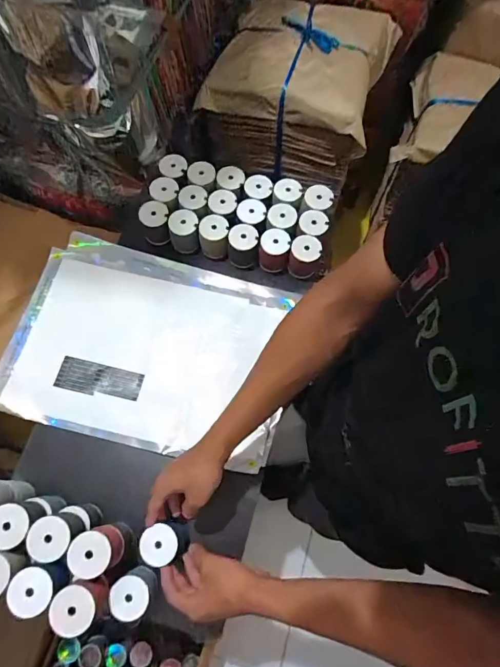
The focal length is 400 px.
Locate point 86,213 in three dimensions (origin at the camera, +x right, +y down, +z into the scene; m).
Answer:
(-0.397, -0.289, 0.961)

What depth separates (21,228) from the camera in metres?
0.90

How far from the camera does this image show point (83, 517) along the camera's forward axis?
1.841 ft

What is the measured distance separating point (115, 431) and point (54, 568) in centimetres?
21.8

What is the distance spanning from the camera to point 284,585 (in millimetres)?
442

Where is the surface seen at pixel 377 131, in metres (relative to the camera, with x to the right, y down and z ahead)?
(0.459, -0.726, 1.483)

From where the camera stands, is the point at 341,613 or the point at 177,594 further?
the point at 177,594

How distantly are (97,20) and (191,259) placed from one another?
376 mm

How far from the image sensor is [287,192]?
0.78 m

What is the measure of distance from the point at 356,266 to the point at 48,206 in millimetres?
891

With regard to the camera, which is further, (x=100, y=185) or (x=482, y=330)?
(x=100, y=185)

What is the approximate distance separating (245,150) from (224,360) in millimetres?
618

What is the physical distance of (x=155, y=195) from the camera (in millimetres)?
758

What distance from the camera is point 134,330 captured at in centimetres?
72.7

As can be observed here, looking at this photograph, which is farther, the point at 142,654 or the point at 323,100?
the point at 142,654

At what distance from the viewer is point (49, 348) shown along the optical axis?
27.66 inches

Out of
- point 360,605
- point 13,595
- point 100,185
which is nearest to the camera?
point 360,605

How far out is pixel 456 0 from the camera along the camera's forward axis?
105.9cm

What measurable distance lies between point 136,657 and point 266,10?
5.564 feet

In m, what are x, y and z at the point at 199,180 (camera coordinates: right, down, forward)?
(-0.099, -0.295, 0.778)

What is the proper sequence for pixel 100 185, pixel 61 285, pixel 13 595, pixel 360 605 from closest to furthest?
pixel 360 605
pixel 13 595
pixel 61 285
pixel 100 185

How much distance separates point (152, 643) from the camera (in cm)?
103.2

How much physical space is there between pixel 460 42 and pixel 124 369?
1.29m
